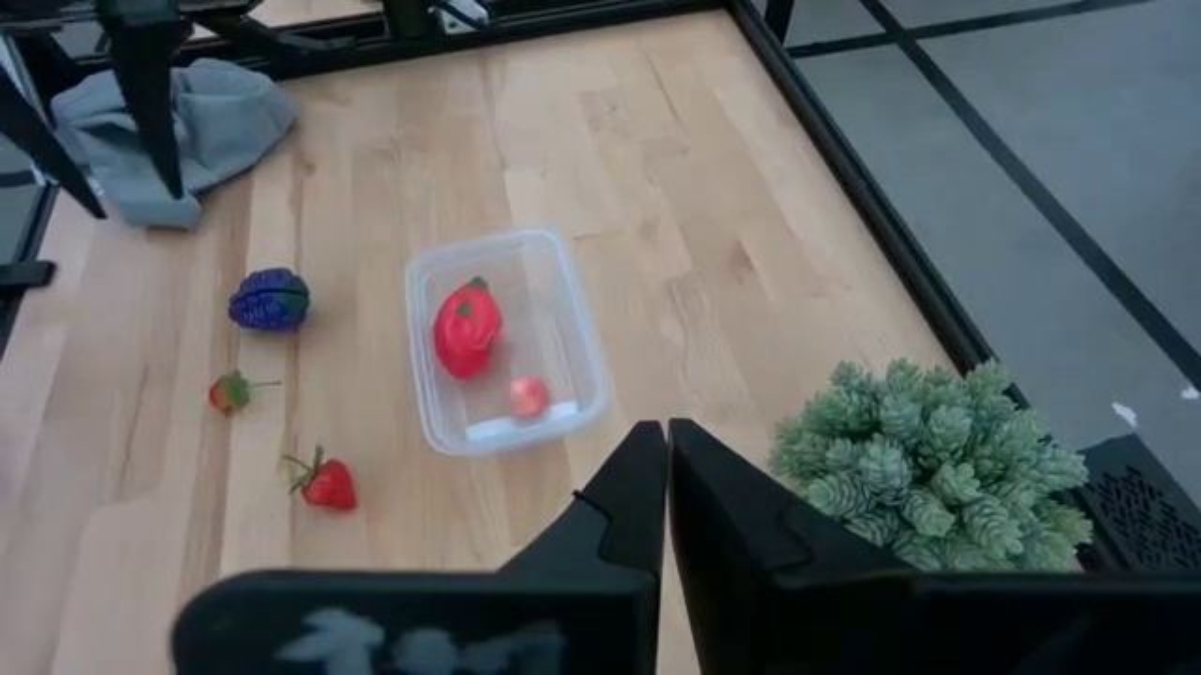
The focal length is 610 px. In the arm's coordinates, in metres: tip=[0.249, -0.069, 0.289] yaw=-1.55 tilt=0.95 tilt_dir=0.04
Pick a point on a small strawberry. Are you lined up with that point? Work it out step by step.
Small strawberry: at (323, 484)
Going straight down, the gripper lands at: (638, 655)
Error right in the picture ≈ -0.201 m
Error up in the picture ≈ 0.096 m
Picture right, in the arm's axes = (cos(yaw), sin(yaw)) = (cos(-1.55), sin(-1.55)) = (0.021, -1.000)
Picture up, in the arm's axes = (-sin(yaw), cos(yaw)) = (1.000, 0.021)
Move = error right · picture right + error up · picture up = -0.201 · (0.021, -1.000) + 0.096 · (1.000, 0.021) = (0.092, 0.203) m
Goal = tip + move = (0.249, -0.069) + (0.092, 0.203) = (0.341, 0.134) m
Distance to move = √(0.092² + 0.203²) = 0.223 m
Lined up (within 0.02 m)? 0.223 ≥ 0.02, so no
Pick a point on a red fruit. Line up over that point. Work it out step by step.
Red fruit: at (528, 387)
Going straight down, the gripper lands at: (638, 655)
Error right in the picture ≈ -0.075 m
Error up in the picture ≈ 0.175 m
Picture right, in the arm's axes = (cos(yaw), sin(yaw)) = (cos(-1.55), sin(-1.55)) = (0.021, -1.000)
Picture up, in the arm's axes = (-sin(yaw), cos(yaw)) = (1.000, 0.021)
Move = error right · picture right + error up · picture up = -0.075 · (0.021, -1.000) + 0.175 · (1.000, 0.021) = (0.173, 0.079) m
Goal = tip + move = (0.249, -0.069) + (0.173, 0.079) = (0.422, 0.010) m
Distance to move = √(0.173² + 0.079²) = 0.190 m
Lined up already (within 0.02 m)? 0.190 ≥ 0.02, so no
